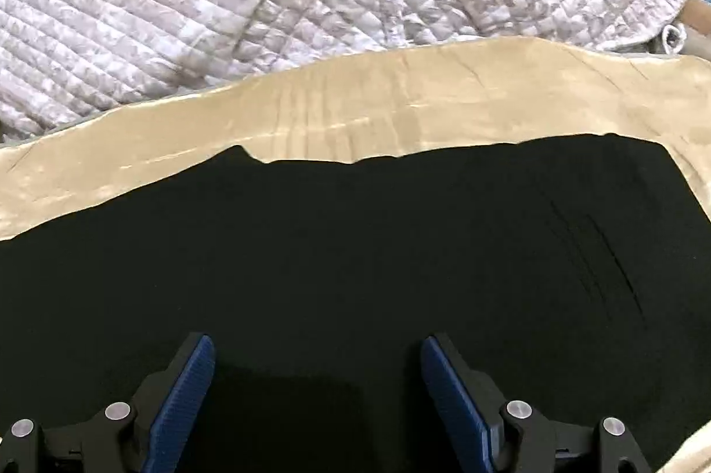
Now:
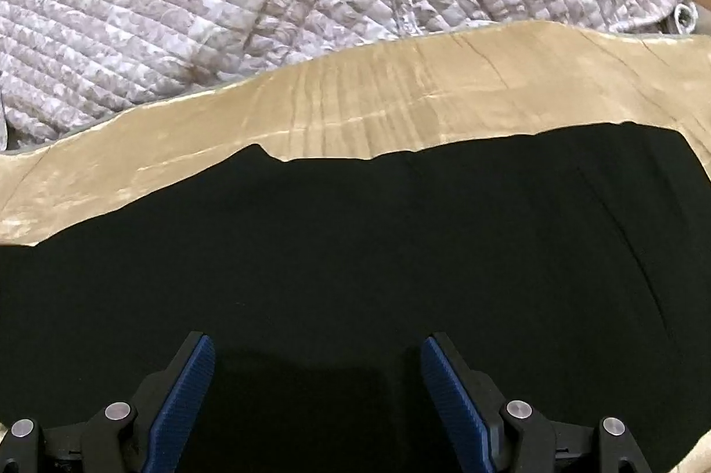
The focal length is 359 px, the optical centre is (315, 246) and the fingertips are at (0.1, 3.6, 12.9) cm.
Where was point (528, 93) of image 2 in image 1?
[511, 105]
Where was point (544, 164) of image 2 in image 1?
[526, 171]
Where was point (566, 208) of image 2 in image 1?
[546, 214]
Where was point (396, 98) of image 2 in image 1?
[380, 106]
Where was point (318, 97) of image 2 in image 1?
[303, 103]
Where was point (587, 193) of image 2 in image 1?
[567, 201]
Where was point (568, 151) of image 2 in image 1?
[550, 159]
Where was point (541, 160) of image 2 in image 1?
[524, 168]
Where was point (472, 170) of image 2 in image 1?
[454, 176]
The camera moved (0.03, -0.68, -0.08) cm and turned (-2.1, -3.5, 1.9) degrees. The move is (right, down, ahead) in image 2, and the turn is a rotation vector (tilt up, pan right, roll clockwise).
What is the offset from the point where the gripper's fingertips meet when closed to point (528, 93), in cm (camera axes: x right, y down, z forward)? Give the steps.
Match in image 1: (511, 105)
Lens distortion: too large to triangulate
Depth by eye ≈ 23.0 cm
Right of the camera ≈ 17.0 cm
Down from the camera ≈ -12.2 cm
Offset = (right, down, depth) - fingertips = (17.0, -12.2, 23.0) - (0.1, 3.6, 12.9) = (16.9, -15.8, 10.1) cm
Between the fingers? no
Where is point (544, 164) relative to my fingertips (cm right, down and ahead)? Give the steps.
Match in image 1: (526, 171)
Lens distortion: too large to triangulate
Depth by eye ≈ 16.0 cm
Right of the camera ≈ 12.3 cm
Down from the camera ≈ -4.4 cm
Offset = (right, down, depth) - fingertips = (12.3, -4.4, 16.0) - (0.1, 3.6, 12.9) = (12.2, -8.0, 3.1) cm
Between the fingers? no
